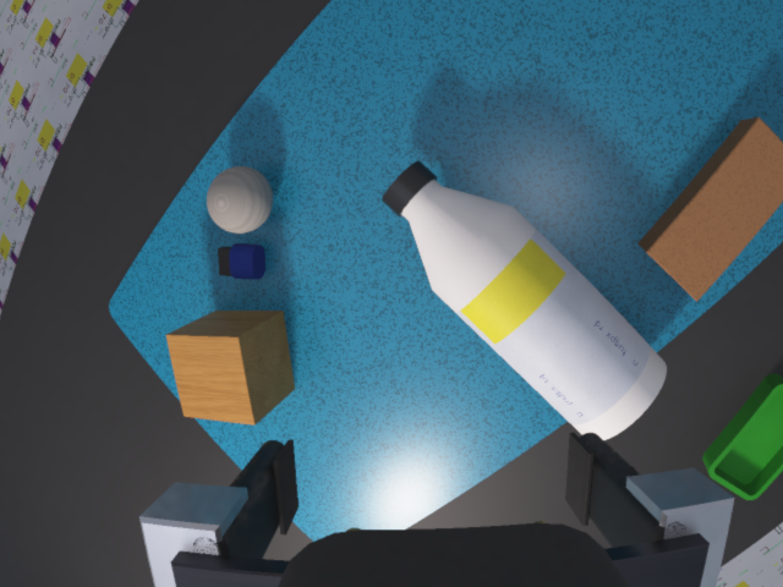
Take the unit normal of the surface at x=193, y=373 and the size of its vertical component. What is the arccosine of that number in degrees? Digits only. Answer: 0
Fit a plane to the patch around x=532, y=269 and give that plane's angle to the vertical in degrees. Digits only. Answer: 53
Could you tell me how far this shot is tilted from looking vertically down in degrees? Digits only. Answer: 22
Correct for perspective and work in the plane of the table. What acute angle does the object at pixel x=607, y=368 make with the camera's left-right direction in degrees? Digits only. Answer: 41
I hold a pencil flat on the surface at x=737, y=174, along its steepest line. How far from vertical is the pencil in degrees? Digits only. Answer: 90
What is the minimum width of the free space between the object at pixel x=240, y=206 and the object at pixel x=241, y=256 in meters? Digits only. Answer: 0.011
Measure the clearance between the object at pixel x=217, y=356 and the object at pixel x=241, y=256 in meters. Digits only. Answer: 0.024
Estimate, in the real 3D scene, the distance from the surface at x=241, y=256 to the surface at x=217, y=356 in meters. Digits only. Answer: 0.069
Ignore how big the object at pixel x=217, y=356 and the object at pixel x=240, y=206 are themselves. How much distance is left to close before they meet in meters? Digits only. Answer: 0.057
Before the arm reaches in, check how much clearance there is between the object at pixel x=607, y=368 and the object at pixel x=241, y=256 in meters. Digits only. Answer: 0.101
